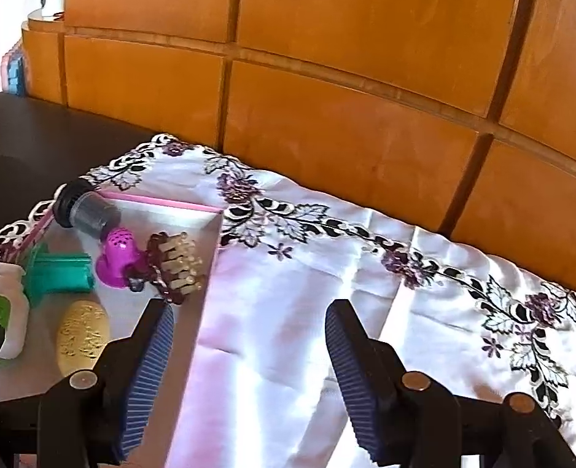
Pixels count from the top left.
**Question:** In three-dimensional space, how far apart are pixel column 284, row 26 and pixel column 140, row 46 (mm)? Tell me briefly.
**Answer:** A string stretched from pixel column 284, row 26 to pixel column 140, row 46 would measure 259mm.

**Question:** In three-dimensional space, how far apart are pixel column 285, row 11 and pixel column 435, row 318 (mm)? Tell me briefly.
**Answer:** A string stretched from pixel column 285, row 11 to pixel column 435, row 318 would measure 426mm.

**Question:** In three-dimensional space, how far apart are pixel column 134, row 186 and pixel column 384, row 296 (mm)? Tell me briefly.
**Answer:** A string stretched from pixel column 134, row 186 to pixel column 384, row 296 would measure 333mm.

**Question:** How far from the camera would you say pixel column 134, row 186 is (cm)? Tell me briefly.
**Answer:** Relative to the camera, pixel column 134, row 186 sits at a depth of 45.6cm.

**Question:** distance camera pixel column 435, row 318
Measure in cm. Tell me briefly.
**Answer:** From the lens, pixel column 435, row 318 is about 37.9cm away.

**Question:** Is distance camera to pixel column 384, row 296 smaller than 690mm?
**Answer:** Yes

